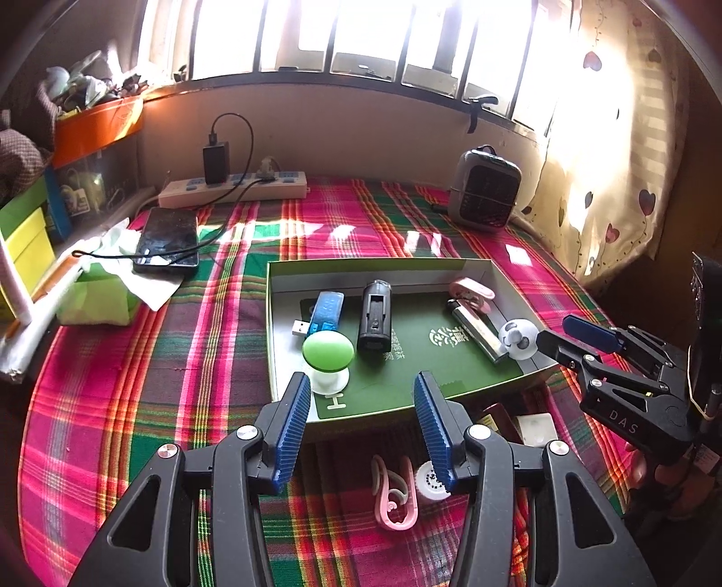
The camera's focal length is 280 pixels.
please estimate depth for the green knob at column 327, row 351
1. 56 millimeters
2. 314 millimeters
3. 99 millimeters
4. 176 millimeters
4
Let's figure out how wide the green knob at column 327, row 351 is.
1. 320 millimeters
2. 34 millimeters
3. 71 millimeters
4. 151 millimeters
2
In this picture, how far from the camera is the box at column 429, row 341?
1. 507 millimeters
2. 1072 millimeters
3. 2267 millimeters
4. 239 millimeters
4
